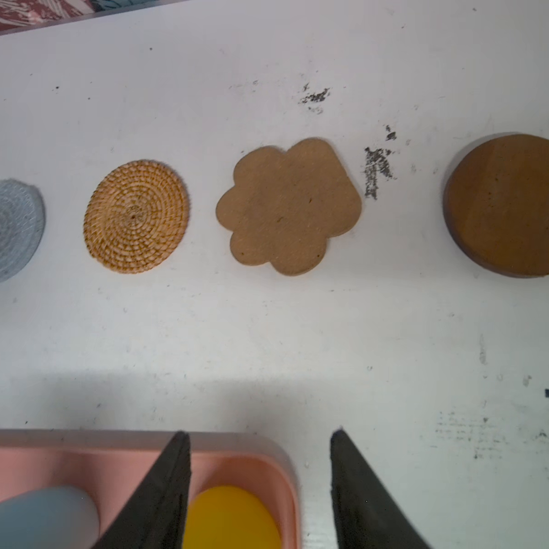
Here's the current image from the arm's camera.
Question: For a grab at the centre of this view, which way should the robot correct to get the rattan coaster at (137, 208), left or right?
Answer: left

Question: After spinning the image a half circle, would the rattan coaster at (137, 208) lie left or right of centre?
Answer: right

